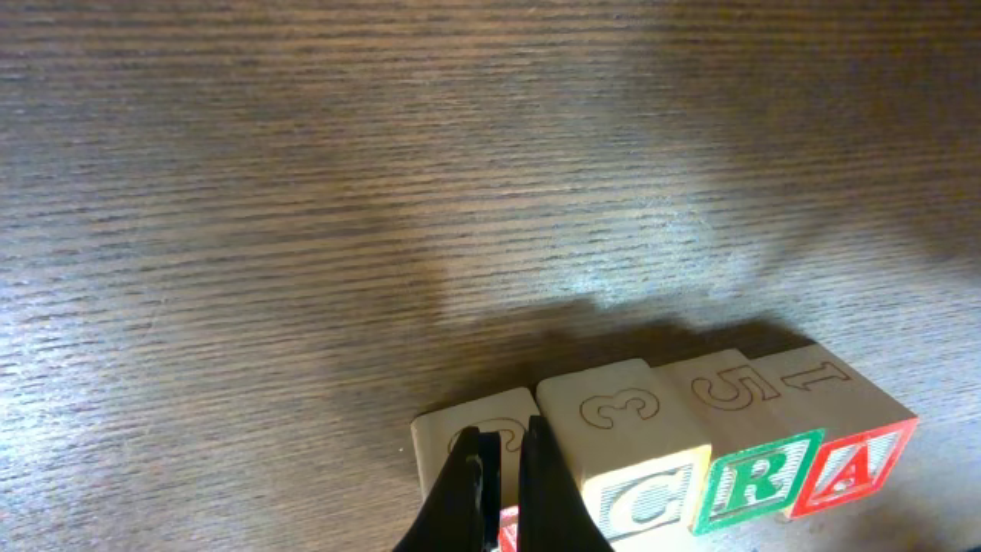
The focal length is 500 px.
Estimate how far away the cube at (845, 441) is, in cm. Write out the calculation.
Real size ≈ 4.0 cm
Endpoints: (826, 350), (858, 499)
Apparent size = sqrt((858 - 826)^2 + (499 - 350)^2) = 152 px
Distance = focal length * real size / apparent size = 500 * 4.0 / 152 = 13.2 cm
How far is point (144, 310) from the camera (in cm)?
9.0
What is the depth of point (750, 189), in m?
0.11
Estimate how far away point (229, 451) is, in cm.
11.0
